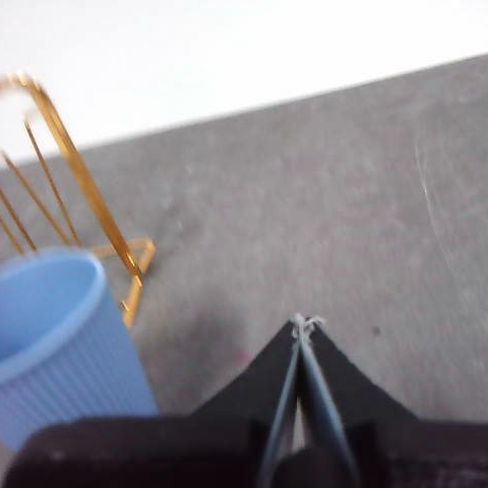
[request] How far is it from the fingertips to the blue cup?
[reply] about 0.120 m
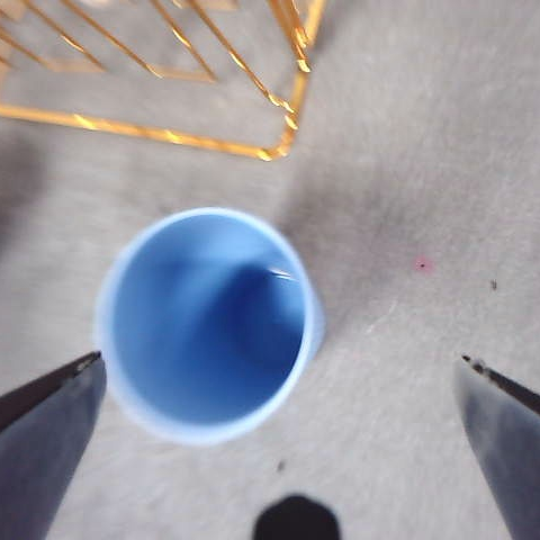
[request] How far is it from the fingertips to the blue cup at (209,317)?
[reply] about 0.153 m
